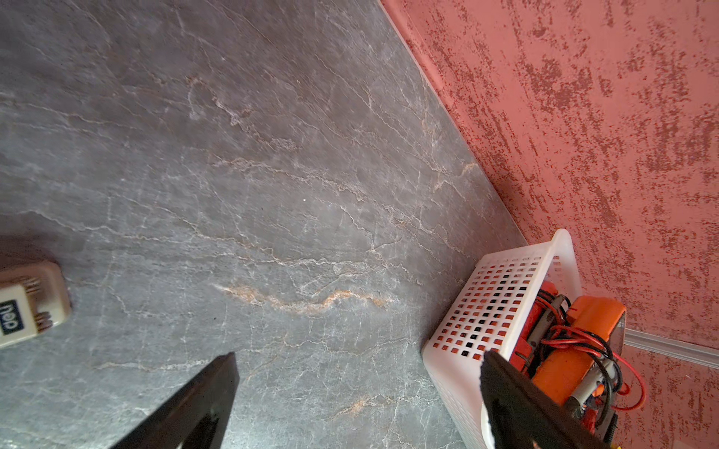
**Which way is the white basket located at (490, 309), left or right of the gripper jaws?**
Right, as far as I can tell.

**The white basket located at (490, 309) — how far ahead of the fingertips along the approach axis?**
Around 15.8 cm to go.

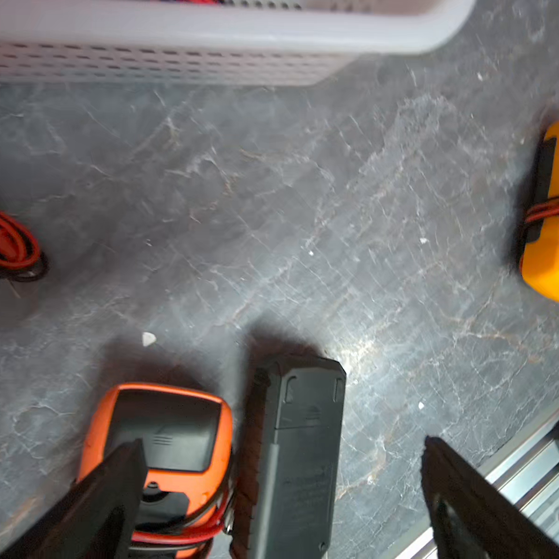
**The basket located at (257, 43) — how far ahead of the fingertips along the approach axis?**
Around 8.0 cm to go.

